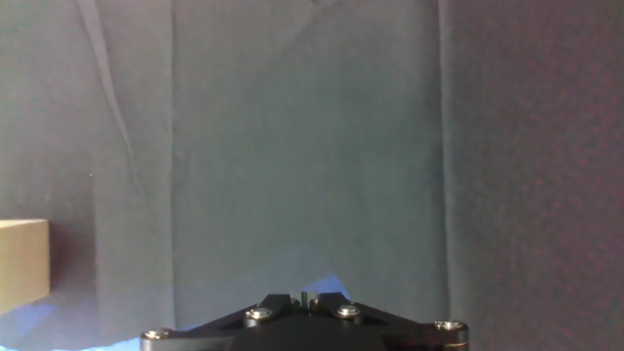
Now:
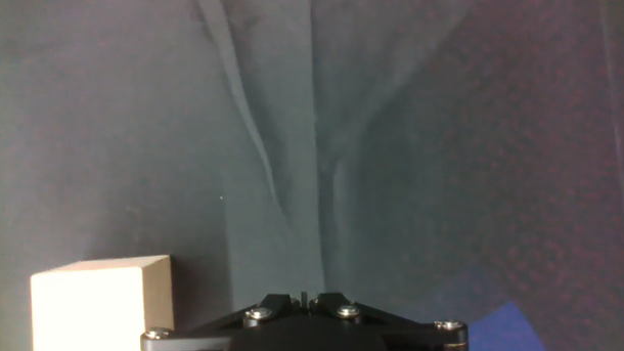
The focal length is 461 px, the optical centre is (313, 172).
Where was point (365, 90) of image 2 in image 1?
[217, 87]
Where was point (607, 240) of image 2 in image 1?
[422, 230]
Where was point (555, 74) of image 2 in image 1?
[387, 78]
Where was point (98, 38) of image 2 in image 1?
[0, 37]
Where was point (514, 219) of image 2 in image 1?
[339, 206]
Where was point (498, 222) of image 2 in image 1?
[325, 208]
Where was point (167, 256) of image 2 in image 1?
[44, 220]
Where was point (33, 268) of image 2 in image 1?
out of view
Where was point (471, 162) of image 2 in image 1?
[305, 154]
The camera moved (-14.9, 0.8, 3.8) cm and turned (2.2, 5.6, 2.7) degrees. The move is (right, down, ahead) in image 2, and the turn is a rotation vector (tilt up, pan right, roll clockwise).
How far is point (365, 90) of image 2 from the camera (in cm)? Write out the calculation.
Match in image 1: (217, 87)
Lens distortion: small
Corrected for the turn = (217, 87) rotated by (-2.2, -5.6, -2.7) degrees = (166, 109)
Parallax in x = 166 - 365 = -199 px
Pixels from centre = 166 - 313 = -147 px
Depth = (focal length × move right - pixels from centre × move ahead) / parallax = (461 × (-14.9) - (-147) × 3.8) / (-199) = (-6868.9 - (-558.6)) / (-199) = -6310.3 / (-199) = 31.7 cm
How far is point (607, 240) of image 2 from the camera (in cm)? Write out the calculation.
Match in image 1: (422, 230)
Lens distortion: small
Corrected for the turn = (422, 230) rotated by (-2.2, -5.6, -2.7) degrees = (379, 243)
Parallax in x = 379 - 607 = -228 px
Pixels from centre = 379 - 313 = 66 px
Depth = (focal length × move right - pixels from centre × move ahead) / parallax = (461 × (-14.9) - 66 × 3.8) / (-228) = (-6868.9 - 250.8) / (-228) = -7119.7 / (-228) = 31.2 cm
